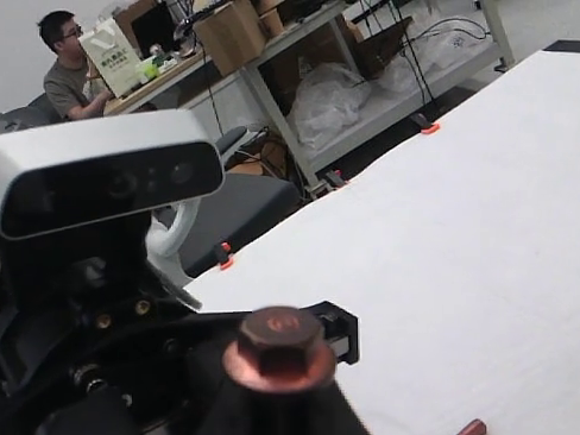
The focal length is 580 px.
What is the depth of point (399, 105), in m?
2.295
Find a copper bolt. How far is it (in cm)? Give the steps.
Position in the image: (279, 353)
Edges: (279, 307), (279, 392)
Span in the image = 392 - 307 = 85 px
Actual span ≈ 1.4 cm
Distance from the camera = focal length * actual span / span in the image = 580 * 1.4 / 85 = 9.6 cm
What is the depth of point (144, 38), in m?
2.952
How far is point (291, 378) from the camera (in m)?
0.091
